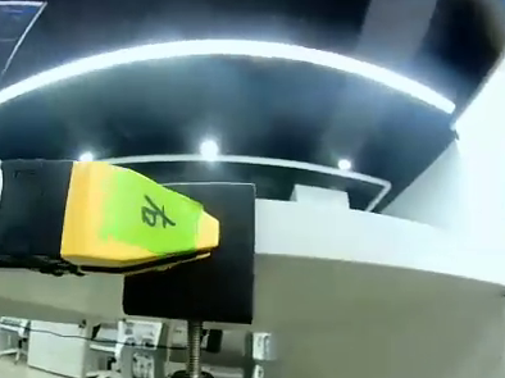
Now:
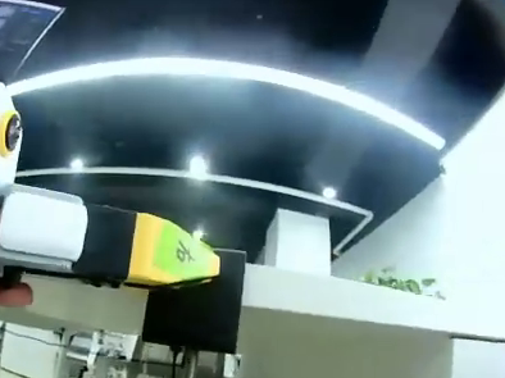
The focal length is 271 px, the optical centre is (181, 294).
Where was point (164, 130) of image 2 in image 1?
[168, 115]
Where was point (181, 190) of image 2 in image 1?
[193, 173]
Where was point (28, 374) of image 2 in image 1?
[57, 370]
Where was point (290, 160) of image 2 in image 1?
[299, 135]
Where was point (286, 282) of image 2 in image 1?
[308, 221]
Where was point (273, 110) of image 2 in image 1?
[277, 85]
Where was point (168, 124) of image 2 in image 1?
[173, 109]
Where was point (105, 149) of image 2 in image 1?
[113, 140]
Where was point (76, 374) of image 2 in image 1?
[104, 366]
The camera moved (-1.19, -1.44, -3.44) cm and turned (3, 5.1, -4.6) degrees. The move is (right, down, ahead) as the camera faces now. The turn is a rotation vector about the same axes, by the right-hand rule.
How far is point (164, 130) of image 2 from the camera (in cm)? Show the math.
In image 1: (168, 115)
Lens distortion: too large to triangulate
Depth by eye: about 258.1 cm
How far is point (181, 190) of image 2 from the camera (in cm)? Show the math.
In image 1: (193, 173)
Lens distortion: too large to triangulate
Depth by eye: about 351.7 cm
